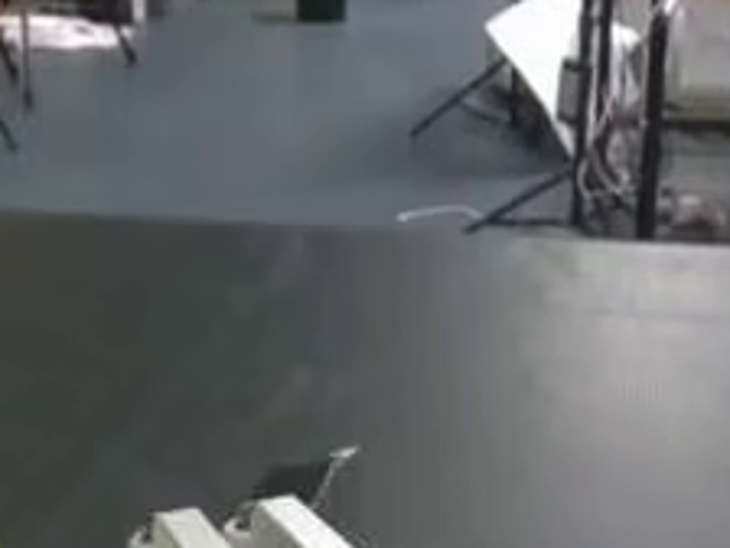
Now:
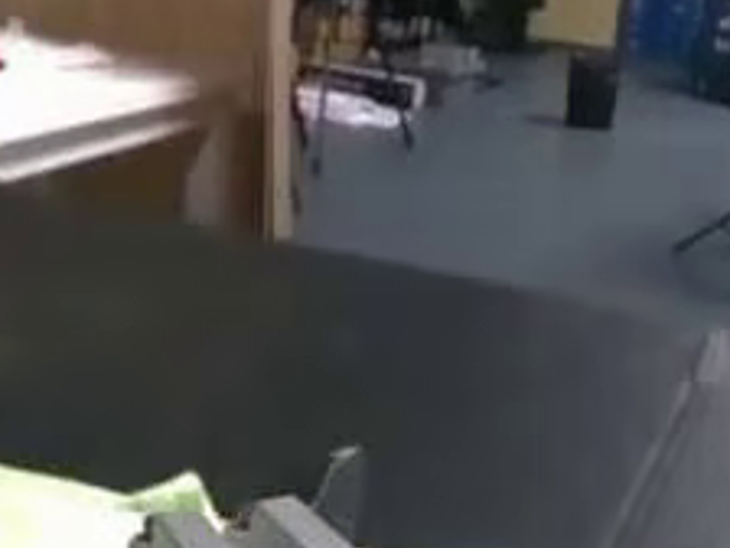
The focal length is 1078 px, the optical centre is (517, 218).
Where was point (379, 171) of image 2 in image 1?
[101, 94]
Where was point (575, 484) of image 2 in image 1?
[97, 402]
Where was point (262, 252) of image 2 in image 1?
out of view
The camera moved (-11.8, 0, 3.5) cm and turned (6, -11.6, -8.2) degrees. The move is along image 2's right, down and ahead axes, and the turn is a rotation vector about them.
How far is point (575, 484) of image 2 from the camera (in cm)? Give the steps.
Match in image 1: (97, 402)
Lens distortion: small
Corrected for the turn = (97, 402) rotated by (-6, 11.6, 8.2) degrees = (298, 462)
Shift in x = 298 - 575 = -277 px
Pixels from centre = 298 - 517 = -219 px
Depth = (focal length × move right - pixels from centre × move ahead) / shift = (1078 × (-11.8) - (-219) × 3.5) / (-277) = (-12720.4 - (-766.5)) / (-277) = -11953.9 / (-277) = 43.2 cm
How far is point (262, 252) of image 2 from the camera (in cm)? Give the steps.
Match in image 1: out of view, so can't triangulate
Estimated depth ≈ 64.3 cm
